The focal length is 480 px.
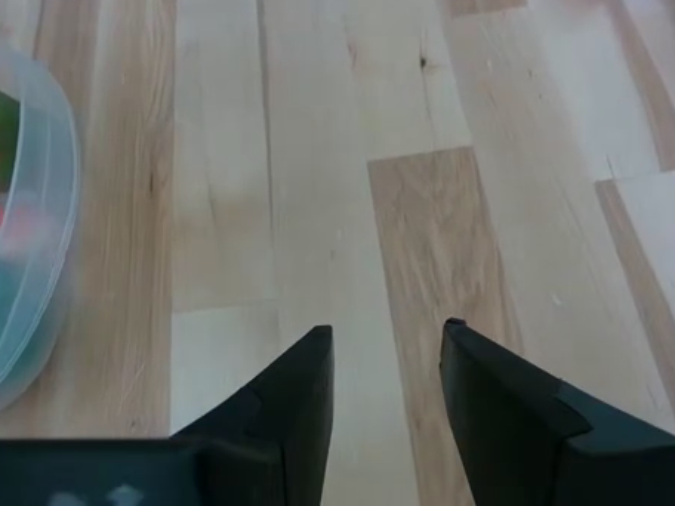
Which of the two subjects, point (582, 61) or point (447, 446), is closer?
point (447, 446)

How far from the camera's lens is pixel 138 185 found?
0.715ft

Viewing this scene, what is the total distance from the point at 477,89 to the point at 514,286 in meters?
0.09

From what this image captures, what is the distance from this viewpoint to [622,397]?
164 millimetres

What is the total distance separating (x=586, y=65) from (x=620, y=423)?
0.20 m

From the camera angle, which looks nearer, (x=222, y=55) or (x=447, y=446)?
(x=447, y=446)

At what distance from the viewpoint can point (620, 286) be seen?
0.18 meters

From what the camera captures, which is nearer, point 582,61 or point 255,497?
point 255,497

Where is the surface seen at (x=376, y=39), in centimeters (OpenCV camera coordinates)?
(1.9, -10.4, 23.5)

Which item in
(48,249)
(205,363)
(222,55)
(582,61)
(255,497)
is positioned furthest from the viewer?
(222,55)

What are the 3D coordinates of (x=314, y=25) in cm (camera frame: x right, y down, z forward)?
(-1.2, -11.4, 24.2)

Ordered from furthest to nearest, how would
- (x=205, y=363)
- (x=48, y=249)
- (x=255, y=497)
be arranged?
(x=205, y=363) → (x=48, y=249) → (x=255, y=497)

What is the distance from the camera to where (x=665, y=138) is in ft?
0.65

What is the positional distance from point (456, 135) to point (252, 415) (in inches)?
6.89

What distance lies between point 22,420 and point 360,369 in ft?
0.43

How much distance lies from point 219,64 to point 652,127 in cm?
20.0

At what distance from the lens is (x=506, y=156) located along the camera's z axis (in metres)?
0.20

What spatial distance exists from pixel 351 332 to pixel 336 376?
0.02 m

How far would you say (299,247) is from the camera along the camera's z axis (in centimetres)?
19.8

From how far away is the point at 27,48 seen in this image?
25.8cm

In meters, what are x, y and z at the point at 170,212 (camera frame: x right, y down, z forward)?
(-0.073, -0.018, 0.211)

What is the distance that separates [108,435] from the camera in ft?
0.58

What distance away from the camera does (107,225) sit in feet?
0.69
